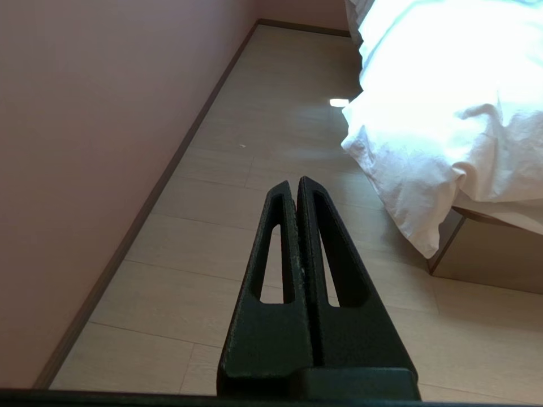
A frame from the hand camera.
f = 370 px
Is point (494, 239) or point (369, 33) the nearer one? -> Closer: point (494, 239)
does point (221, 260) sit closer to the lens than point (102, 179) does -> No.
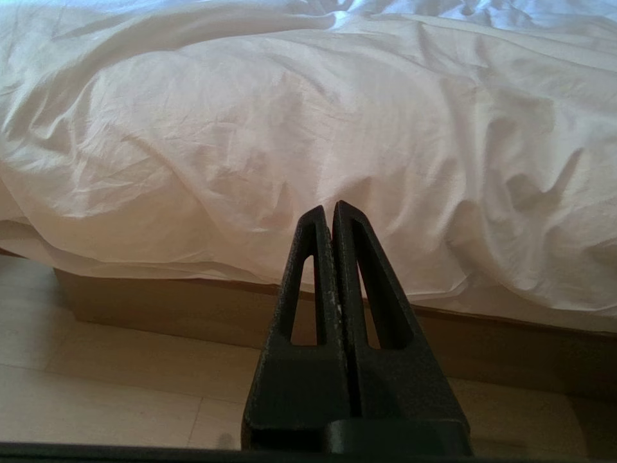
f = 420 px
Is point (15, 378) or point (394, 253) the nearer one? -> Closer: point (394, 253)
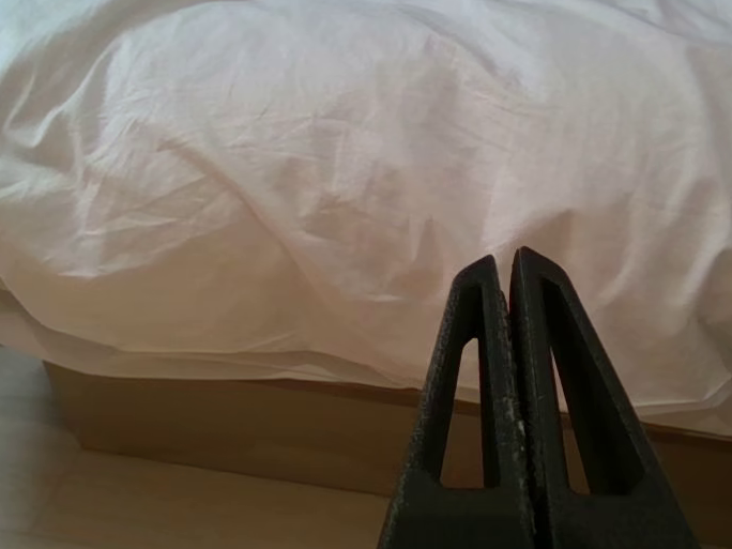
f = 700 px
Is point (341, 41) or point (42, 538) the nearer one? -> Closer: point (341, 41)
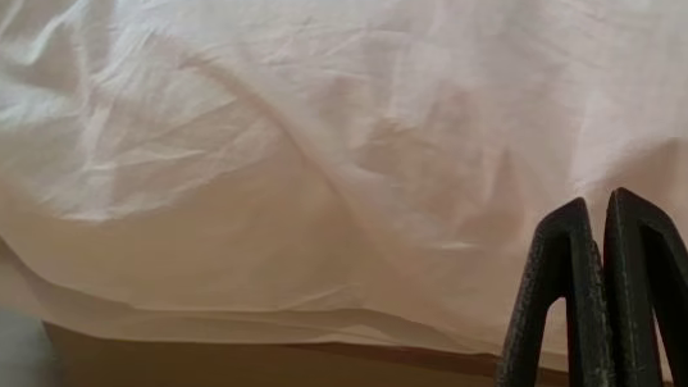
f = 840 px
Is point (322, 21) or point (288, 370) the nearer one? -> Closer: point (322, 21)
